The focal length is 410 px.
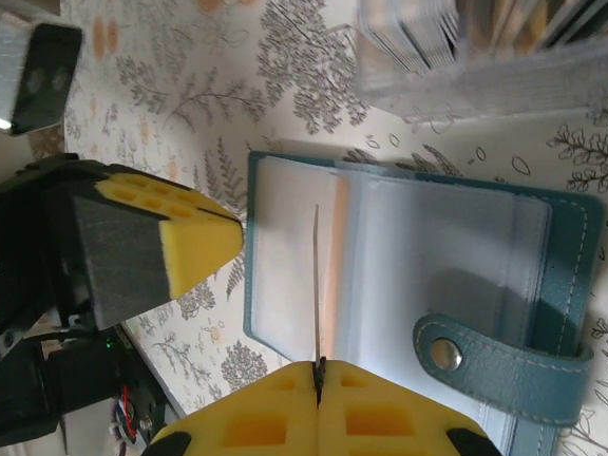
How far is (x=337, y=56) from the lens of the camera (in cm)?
17.1

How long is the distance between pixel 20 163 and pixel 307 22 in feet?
0.469

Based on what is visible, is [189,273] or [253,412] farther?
[189,273]

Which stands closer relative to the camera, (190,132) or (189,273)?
(189,273)

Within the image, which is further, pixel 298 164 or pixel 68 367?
pixel 68 367

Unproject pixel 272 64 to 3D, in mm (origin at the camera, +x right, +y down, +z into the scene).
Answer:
(-15, -81, 204)

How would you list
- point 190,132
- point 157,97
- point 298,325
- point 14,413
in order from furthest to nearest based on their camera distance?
point 14,413
point 157,97
point 190,132
point 298,325

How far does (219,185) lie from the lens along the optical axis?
0.256 m

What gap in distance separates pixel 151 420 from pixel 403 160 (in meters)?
0.348

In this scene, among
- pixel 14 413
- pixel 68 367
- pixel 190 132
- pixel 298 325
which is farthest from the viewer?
pixel 68 367

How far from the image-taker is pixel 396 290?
0.151m

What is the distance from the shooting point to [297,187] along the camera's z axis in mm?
190

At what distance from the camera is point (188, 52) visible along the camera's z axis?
0.266 meters

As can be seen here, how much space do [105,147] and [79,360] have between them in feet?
0.694

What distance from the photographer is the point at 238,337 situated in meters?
0.261

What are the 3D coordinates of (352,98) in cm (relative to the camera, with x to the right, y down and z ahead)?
(2.0, -5.3, 16.8)

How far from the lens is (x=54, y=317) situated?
7.05 inches

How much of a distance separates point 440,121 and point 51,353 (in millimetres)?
413

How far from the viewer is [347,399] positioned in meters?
0.072

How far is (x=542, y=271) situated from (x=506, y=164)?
0.034m

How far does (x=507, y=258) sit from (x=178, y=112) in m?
0.239

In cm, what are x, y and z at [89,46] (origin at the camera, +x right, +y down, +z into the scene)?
(-21.9, -18.5, 42.0)

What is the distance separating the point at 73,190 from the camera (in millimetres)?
159
